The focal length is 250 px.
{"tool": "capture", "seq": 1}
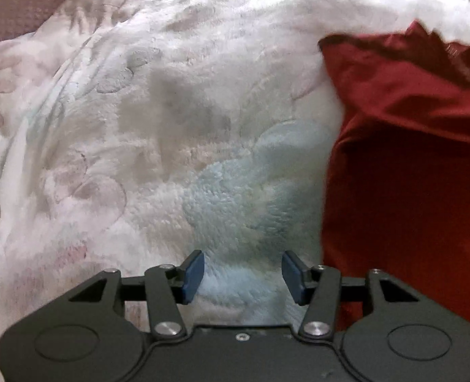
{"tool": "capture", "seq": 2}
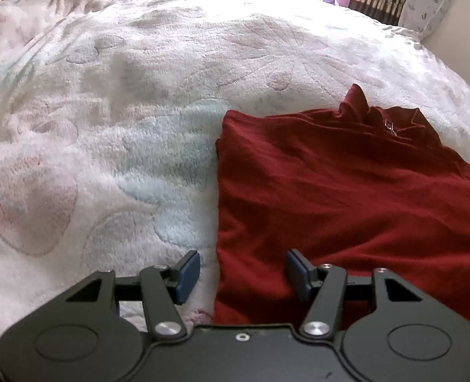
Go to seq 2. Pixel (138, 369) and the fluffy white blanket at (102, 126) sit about 24.8 cm from each other.
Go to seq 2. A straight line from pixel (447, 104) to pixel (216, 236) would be 61.8 cm long.
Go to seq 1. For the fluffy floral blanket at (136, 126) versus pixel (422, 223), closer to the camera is pixel (422, 223).
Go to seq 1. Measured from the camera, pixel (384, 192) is 14.3 cm away.
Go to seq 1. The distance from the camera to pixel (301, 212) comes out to 16.3 cm.
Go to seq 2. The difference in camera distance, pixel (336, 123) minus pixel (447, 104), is -16.7 cm.
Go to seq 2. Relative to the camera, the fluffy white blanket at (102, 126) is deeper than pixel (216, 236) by 6.2 cm.
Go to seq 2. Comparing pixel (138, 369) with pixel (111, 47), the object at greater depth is pixel (111, 47).
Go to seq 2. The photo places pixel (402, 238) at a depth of 15.9 cm.
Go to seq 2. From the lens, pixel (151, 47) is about 34.8 cm away.
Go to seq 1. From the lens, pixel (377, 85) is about 18.0 cm away.
